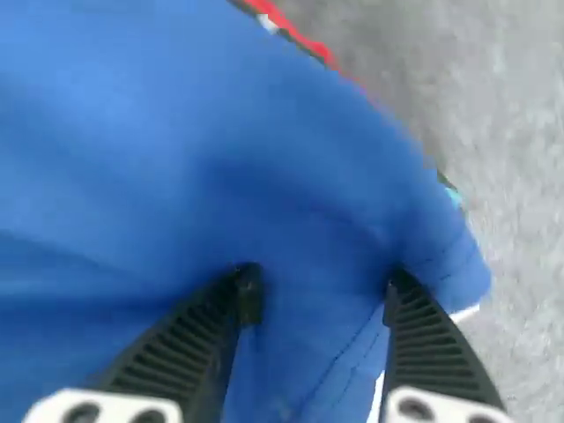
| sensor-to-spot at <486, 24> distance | 0.19 meters |
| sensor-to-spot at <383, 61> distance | 0.18 meters |
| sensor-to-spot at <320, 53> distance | 0.18 meters |
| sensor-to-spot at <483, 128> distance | 0.20 meters |
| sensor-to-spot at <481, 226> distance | 0.20 meters |
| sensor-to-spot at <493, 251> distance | 0.21 meters |
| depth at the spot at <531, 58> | 0.19 meters |
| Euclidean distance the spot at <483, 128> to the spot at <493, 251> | 0.06 meters |
